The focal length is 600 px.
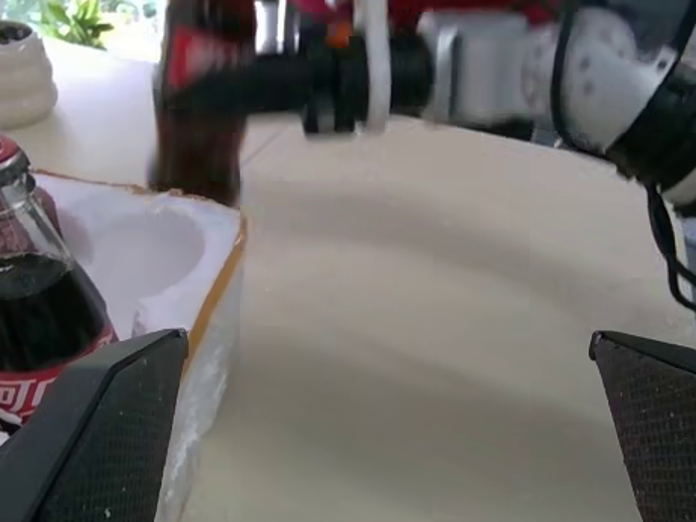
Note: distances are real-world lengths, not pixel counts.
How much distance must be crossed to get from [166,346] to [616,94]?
0.881 ft

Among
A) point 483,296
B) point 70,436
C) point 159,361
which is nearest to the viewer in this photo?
point 70,436

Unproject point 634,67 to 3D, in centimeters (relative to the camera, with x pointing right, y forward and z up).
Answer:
(13.5, 28.9, 9.1)

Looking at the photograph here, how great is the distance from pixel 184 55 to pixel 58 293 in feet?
0.47

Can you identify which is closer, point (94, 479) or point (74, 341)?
point (94, 479)

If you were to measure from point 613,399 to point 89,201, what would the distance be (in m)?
0.28

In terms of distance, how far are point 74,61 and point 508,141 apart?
0.54 meters

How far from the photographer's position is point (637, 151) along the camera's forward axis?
0.987ft

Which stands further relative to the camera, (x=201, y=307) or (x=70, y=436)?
(x=201, y=307)

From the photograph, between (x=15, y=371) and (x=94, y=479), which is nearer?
(x=94, y=479)

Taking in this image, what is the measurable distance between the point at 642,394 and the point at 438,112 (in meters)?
0.24

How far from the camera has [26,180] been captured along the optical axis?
0.19 metres

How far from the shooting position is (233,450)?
306 millimetres

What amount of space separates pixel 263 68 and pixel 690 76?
20.1cm

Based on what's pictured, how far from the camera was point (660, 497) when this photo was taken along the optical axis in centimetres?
8.1

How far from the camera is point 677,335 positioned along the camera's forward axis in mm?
415

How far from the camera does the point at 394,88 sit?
0.30m

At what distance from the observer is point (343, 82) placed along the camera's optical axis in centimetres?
29.2

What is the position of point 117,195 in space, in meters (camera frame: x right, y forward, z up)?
(-0.121, 0.312, 0.034)

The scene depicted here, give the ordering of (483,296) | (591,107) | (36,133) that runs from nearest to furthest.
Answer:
(591,107) < (483,296) < (36,133)

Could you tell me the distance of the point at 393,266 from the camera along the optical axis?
451 millimetres

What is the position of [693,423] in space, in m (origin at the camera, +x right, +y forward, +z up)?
(0.044, 0.075, -0.021)

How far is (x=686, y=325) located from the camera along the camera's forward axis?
0.43 meters
